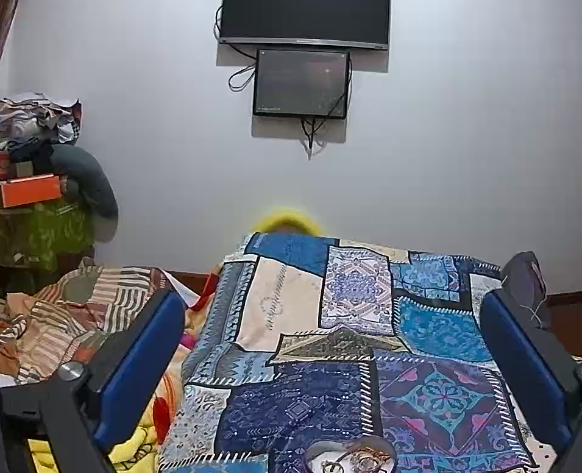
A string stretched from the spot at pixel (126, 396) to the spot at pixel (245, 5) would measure 1.6 meters.
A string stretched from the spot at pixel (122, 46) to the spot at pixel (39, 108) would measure 0.5 meters.
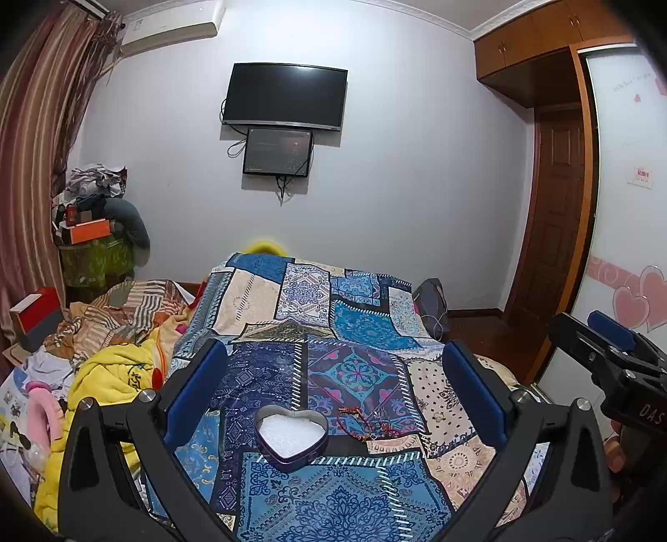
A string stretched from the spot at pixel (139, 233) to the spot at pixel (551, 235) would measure 3.0 meters.
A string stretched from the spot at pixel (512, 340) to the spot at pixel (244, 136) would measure 2.5 meters.
